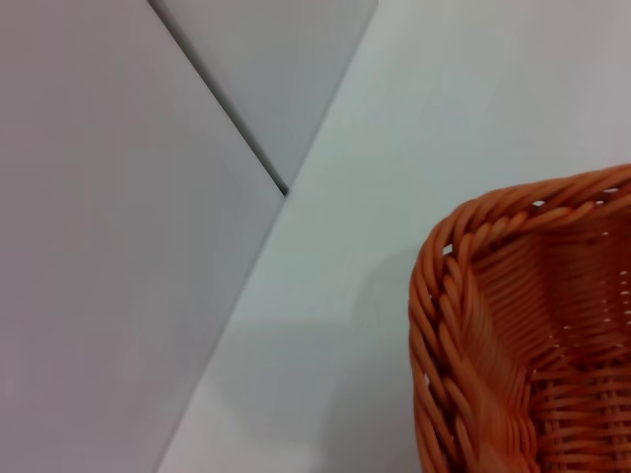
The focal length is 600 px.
Seen from the camera, the bench at 394,148 lies at a depth of 306 mm.
Taking the spot at 80,176 as the reference, the spot at 189,245 is farther away by 64 mm.
In this image, the depth of the spot at 245,171 is roughly 269 mm.
The spot at 156,130 sits 209 mm from the camera.
The estimated depth of the spot at 96,253 from the camera is 202 mm.
Seen from the camera, of the spot at 280,152 and the spot at 19,173 the further one is the spot at 280,152.
The actual distance between the bench at 394,148 and the spot at 156,130 is close to 137 mm.
The distance from the spot at 245,171 to the spot at 19,173 is 116 mm.
